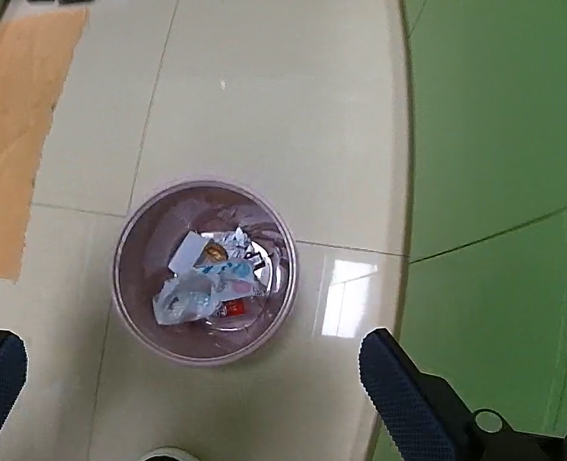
Prompt: Which is at a greater distance from the camera, the spot at pixel (21, 178) or the spot at pixel (441, 206)?
Response: spot at pixel (21, 178)

Prompt: Which is at a greater distance from the camera, the spot at pixel (202, 407) or the spot at pixel (257, 89)?
Response: spot at pixel (257, 89)

Prompt: Let me check the distance from the spot at pixel (21, 178) to the spot at pixel (353, 430). Report lengths in cm. Number only.
Response: 74.8

Prompt: how far apart the spot at pixel (257, 89) and the spot at pixel (441, 206)
Report lengths in cm. Number only.
Response: 38.4

Prompt: From the spot at pixel (202, 407), how far is the spot at pixel (312, 250), in cm? Number only.
Response: 30.4

Prompt: Find the distance between the spot at pixel (100, 250) and the camera. Report lengths in cm. Number only.
Response: 63.1

Prompt: Range to the spot at pixel (353, 430), in cm? Number only.
Response: 59.2

Prompt: Tell me if the spot at pixel (312, 250) is beyond 90 cm from the camera.
Response: nope

